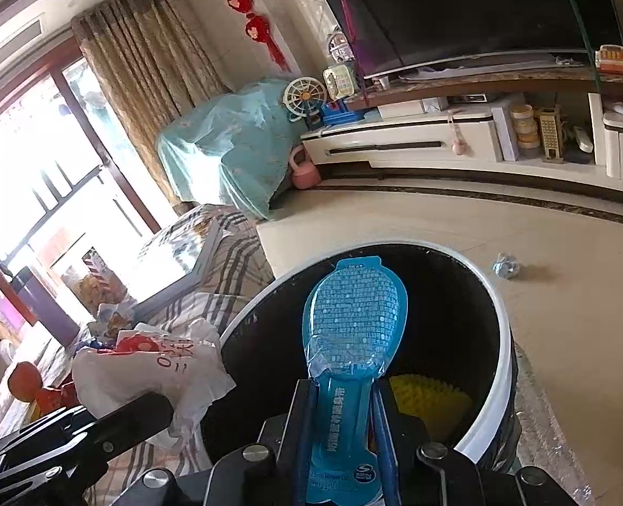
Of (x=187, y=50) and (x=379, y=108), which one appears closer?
(x=379, y=108)

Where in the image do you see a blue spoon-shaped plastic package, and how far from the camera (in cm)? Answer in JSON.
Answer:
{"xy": [352, 321], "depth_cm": 12.6}

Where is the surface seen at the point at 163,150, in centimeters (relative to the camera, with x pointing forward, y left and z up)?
(225.2, 111.1, 80.4)

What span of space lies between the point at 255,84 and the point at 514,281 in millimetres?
2037

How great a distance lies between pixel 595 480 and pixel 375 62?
5.596 ft

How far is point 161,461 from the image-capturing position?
0.203m

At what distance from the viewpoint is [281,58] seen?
6.281ft

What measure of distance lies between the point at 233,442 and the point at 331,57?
2021 millimetres

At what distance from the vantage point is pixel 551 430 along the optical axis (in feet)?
1.007

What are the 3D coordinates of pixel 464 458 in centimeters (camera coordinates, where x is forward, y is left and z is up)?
(6.5, -3.8, -5.0)

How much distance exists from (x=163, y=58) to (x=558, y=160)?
277.1cm

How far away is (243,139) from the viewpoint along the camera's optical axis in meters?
1.839

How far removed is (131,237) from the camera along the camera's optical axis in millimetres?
3633

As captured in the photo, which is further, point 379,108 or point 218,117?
point 218,117

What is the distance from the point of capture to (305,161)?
1.975 m

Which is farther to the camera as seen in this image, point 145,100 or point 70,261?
point 145,100

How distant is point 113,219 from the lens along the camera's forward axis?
3518 millimetres

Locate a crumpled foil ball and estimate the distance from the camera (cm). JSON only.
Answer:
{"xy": [506, 264], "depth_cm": 80.2}

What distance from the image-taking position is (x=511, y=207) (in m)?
1.022
